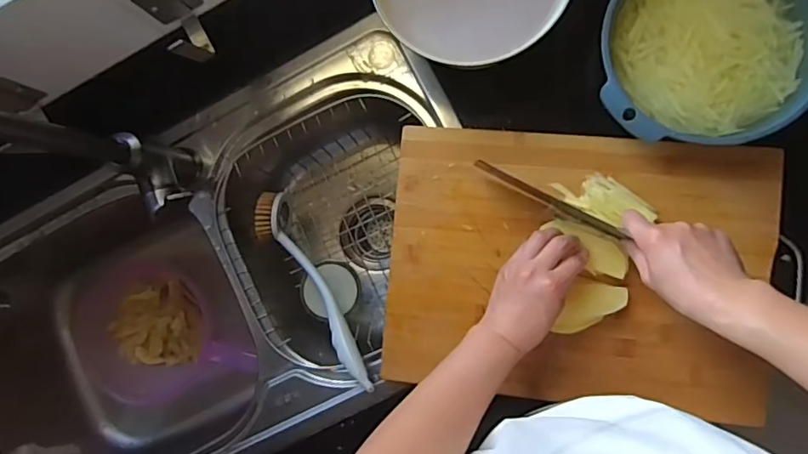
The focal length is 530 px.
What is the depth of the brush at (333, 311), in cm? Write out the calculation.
Edge pixels: (267, 192), (365, 391)
Real size across the line of sight ~ 27.6 cm
Size in pixels = sqrt((365 - 267)**2 + (391 - 192)**2) = 222 px
Distance from the camera = focal length * real size / size in pixels = 530 * 27.6 / 222 = 65.9 cm
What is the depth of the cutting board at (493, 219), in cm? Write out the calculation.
Edge pixels: (388, 276), (770, 276)
Real size across the line of sight ~ 40.9 cm
Size in pixels = 770 - 388 = 382 px
Distance from the camera = focal length * real size / size in pixels = 530 * 40.9 / 382 = 56.7 cm
